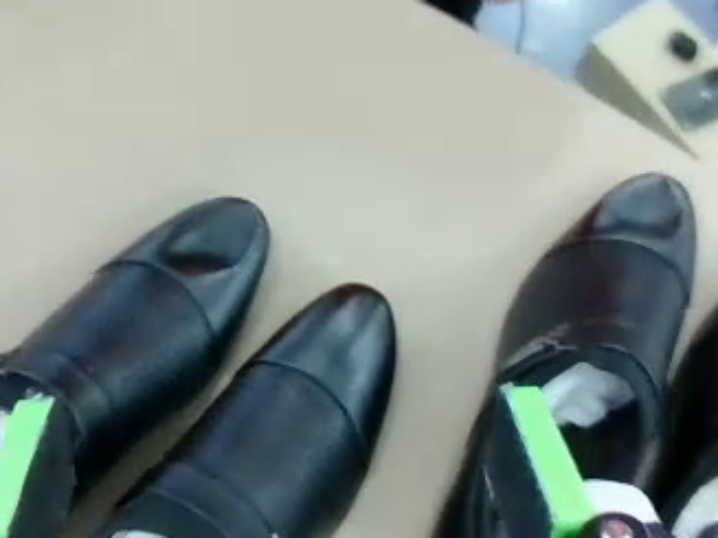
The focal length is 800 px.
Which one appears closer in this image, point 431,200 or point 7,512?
point 7,512

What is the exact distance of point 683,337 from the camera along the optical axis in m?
0.459

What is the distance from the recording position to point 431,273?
464mm

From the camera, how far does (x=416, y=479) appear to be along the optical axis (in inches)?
16.73

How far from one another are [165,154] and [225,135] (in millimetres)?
39

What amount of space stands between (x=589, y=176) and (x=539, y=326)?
0.134 m

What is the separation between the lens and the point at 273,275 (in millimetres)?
457

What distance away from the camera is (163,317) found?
15.56 inches

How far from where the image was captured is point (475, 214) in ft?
1.568

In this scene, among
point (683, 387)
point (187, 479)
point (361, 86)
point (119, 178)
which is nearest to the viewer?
point (187, 479)

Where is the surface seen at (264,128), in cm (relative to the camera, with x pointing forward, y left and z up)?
(48.7, 5.8, 8.7)

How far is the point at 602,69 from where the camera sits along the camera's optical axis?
1390mm

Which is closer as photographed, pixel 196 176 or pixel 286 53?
pixel 196 176

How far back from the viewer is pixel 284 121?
489mm

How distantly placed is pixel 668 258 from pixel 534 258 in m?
0.081

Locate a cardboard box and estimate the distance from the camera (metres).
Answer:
(640, 58), 1.368 metres

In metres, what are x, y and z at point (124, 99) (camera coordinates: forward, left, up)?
(0.488, 0.150, 0.108)

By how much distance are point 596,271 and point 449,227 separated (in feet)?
0.317
